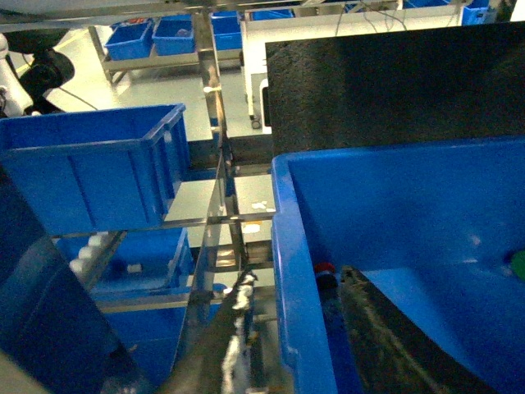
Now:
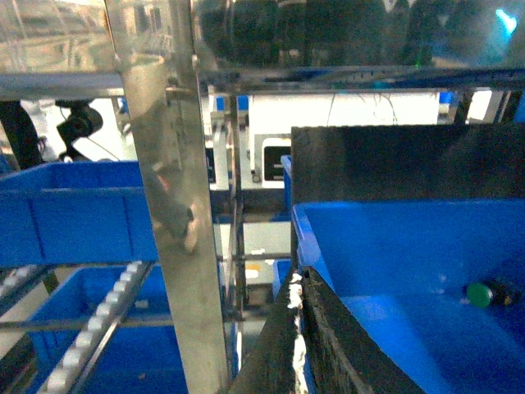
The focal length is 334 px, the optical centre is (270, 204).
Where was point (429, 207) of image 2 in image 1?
[465, 150]
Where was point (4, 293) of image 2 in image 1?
out of view
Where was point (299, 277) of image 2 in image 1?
on the gripper
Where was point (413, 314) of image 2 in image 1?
[437, 292]
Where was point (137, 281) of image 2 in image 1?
[102, 256]
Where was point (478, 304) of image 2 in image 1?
[523, 277]
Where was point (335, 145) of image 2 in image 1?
[329, 66]
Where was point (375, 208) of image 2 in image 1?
[388, 156]
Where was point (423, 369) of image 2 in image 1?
hidden
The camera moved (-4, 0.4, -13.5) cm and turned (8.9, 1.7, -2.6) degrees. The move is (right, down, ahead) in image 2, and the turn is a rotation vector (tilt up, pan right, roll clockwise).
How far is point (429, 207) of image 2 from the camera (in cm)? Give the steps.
Same point in image 1: (465, 150)
Lens distortion: small
With the camera's turn undone = (465, 150) rotated by (-8.9, -1.7, 2.6) degrees = (451, 211)
Disparity in x = 451 − 429 = 22 px
Pixels from centre = 451 − 270 = 181 px
Depth = (focal length × move right − pixels from centre × move ahead) / disparity = (334 × (-4) − 181 × (-13.5)) / 22 = (-1336 − (-2443.5)) / 22 = 1107.5 / 22 = 50.3 cm
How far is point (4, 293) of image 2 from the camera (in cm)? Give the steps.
Same point in image 1: out of view, so can't triangulate
Depth by eye ≈ 63.3 cm
